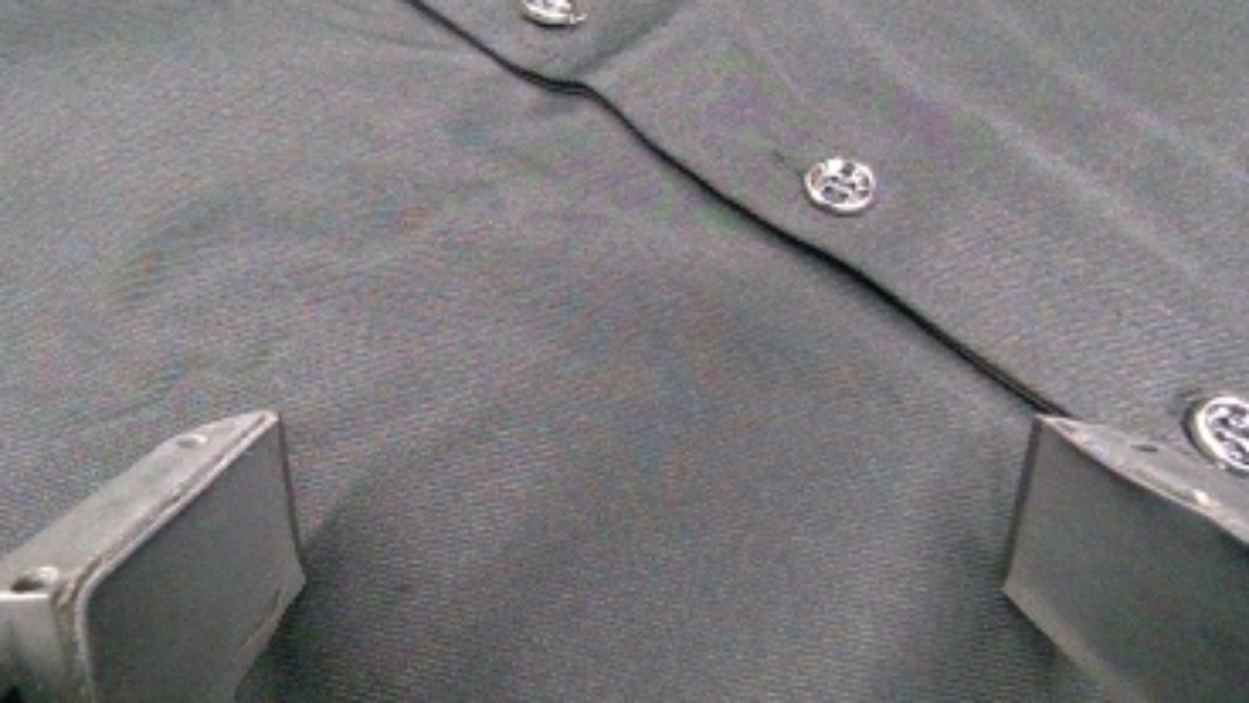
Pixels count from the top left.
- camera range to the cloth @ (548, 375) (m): 0.11
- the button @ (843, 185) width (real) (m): 0.01
